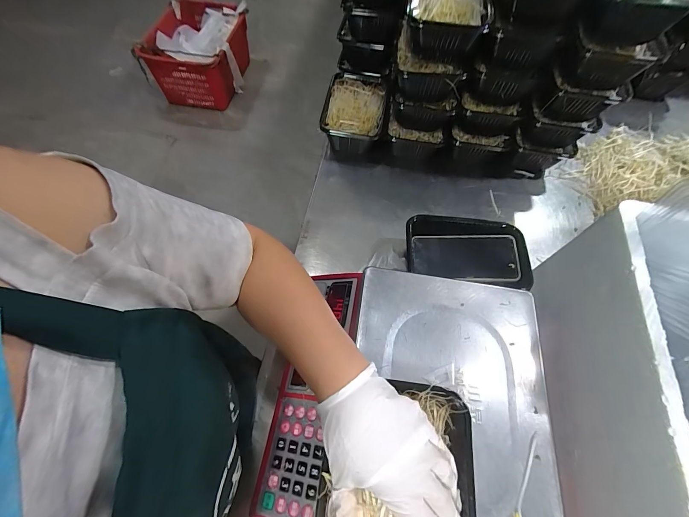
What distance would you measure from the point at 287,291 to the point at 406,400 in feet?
0.461

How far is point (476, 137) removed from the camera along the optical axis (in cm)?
60.8

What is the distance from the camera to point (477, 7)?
44.5 centimetres

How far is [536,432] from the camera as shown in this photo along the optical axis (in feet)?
1.095

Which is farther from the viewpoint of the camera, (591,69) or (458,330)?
(591,69)

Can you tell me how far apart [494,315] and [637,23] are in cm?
42.0

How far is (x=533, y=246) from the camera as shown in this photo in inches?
23.11

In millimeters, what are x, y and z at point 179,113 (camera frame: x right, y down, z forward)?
(-984, -867, 1897)

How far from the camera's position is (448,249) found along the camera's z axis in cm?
51.6

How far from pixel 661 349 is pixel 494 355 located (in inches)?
5.65

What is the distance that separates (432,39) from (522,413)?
0.493 metres

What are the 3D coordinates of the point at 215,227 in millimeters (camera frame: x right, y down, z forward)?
(-119, -29, 293)

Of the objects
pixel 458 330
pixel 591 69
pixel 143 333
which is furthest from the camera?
pixel 591 69

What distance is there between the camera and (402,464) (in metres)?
0.229

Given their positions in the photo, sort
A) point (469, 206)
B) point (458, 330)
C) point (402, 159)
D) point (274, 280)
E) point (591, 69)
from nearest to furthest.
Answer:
1. point (274, 280)
2. point (458, 330)
3. point (591, 69)
4. point (469, 206)
5. point (402, 159)

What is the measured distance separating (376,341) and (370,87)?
0.538 meters

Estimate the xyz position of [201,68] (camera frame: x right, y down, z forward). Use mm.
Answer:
(-770, -1020, 1710)

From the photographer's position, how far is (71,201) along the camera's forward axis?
8.00 inches

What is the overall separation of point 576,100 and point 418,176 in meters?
0.273

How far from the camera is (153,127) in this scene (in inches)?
70.52

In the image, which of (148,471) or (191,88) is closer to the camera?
(148,471)

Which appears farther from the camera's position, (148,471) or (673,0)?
(673,0)

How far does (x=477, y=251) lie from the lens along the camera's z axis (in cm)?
50.8
